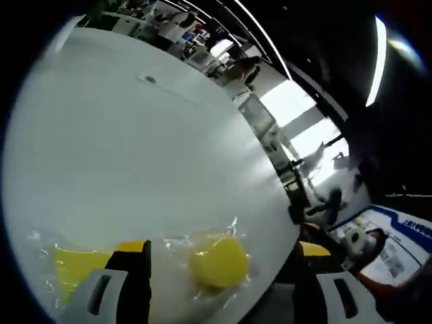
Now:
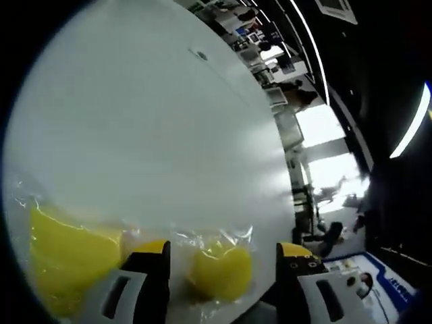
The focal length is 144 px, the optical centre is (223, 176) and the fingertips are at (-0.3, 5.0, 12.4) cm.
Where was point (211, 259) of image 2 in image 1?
[203, 251]
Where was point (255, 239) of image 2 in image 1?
[243, 227]
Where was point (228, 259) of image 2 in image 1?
[217, 249]
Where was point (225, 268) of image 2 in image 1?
[216, 258]
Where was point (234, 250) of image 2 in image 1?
[222, 240]
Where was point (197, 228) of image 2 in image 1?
[190, 232]
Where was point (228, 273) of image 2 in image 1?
[220, 261]
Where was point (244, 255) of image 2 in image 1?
[234, 242]
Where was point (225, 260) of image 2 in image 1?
[215, 251]
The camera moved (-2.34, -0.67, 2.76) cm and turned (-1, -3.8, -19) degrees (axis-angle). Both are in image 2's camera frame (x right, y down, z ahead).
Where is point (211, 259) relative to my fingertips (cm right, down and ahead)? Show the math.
Match in image 1: (203, 251)
Lens distortion: too large to triangulate
Depth: about 13.0 cm
Right of the camera: about -1.2 cm
Down from the camera: about 8.5 cm
Offset = (right, down, depth) - fingertips = (-1.2, 8.5, 13.0) - (-0.3, 5.0, 12.4) = (-0.9, 3.5, 0.6) cm
If I closed now, would that point be between the fingertips? no
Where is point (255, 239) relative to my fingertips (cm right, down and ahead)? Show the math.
Match in image 1: (243, 227)
Lens distortion: too large to triangulate
Depth: about 27.6 cm
Right of the camera: about 6.7 cm
Down from the camera: about 13.1 cm
Offset = (right, down, depth) - fingertips = (6.7, 13.1, 27.6) - (-0.3, 5.0, 12.4) = (7.0, 8.1, 15.2) cm
If I closed now, would that point be between the fingertips? no
